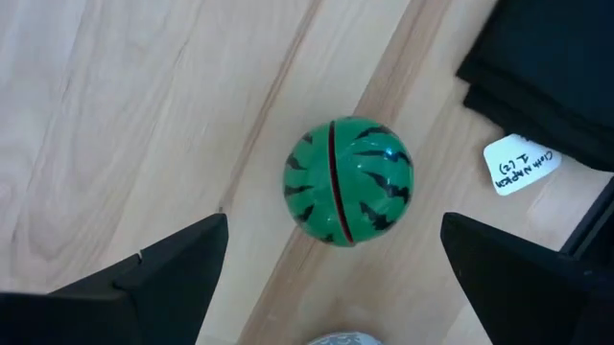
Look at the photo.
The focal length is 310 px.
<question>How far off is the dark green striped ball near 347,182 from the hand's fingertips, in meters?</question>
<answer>0.022 m, roughly.</answer>
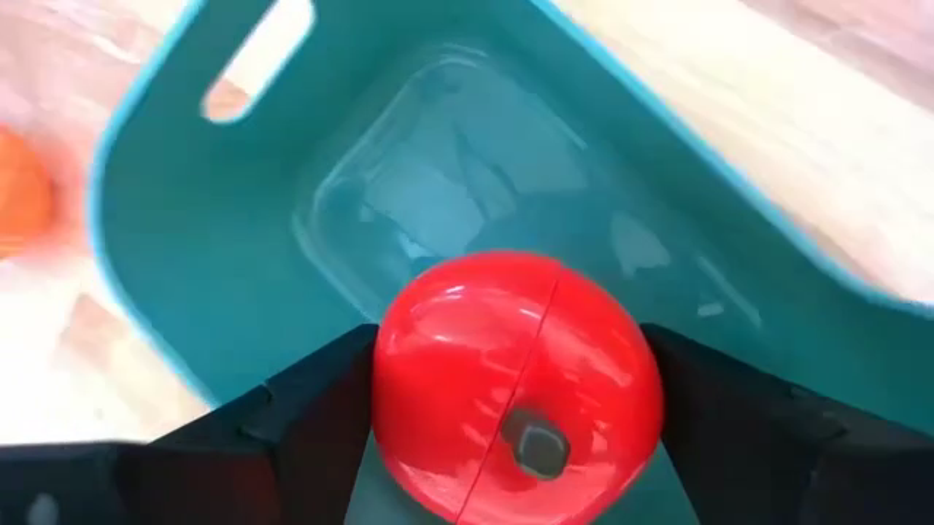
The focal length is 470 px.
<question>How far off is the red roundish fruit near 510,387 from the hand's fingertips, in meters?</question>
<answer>0.031 m, roughly.</answer>
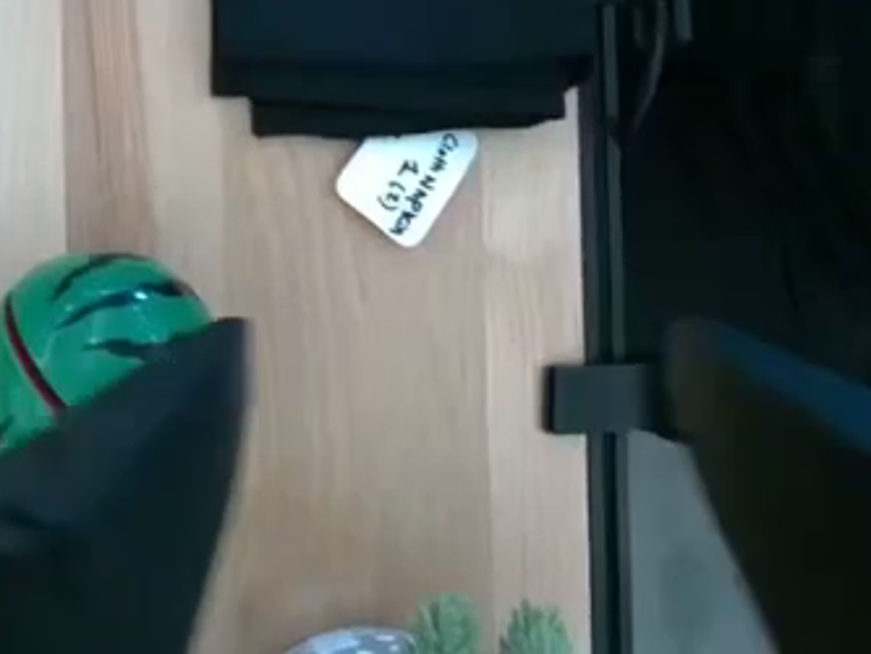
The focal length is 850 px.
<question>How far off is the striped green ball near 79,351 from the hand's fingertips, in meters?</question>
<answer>0.113 m, roughly.</answer>
